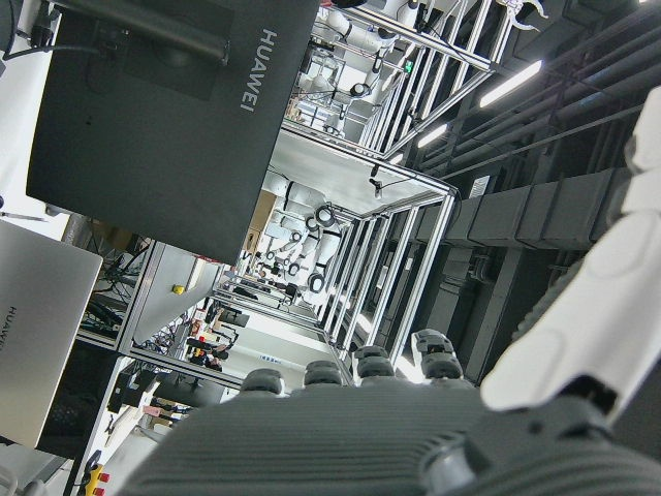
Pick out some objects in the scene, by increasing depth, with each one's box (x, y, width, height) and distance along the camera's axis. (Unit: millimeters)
1. black monitor: [27, 0, 292, 262], 647 mm
2. silver laptop: [0, 220, 102, 227], 740 mm

